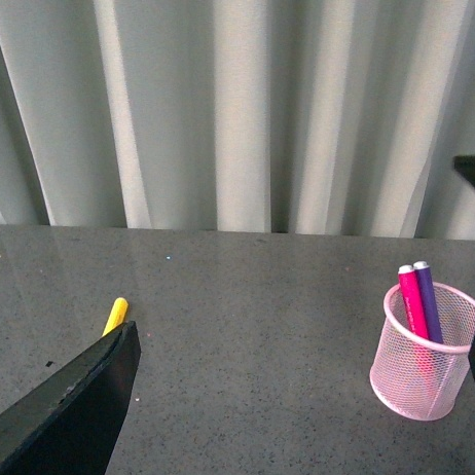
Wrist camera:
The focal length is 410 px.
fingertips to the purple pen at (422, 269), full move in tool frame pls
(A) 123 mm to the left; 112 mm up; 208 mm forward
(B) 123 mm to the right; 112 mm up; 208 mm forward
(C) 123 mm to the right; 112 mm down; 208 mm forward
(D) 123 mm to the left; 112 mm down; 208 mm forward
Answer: (C)
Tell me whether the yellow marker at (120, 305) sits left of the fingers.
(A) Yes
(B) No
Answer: (A)
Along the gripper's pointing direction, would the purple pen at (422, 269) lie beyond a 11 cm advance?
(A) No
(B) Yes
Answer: (B)
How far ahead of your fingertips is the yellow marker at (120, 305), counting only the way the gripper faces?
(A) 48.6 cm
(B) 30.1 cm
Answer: (B)
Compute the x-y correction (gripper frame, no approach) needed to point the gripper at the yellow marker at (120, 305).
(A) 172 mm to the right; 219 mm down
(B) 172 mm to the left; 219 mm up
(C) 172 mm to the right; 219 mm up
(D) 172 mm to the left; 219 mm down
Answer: (D)
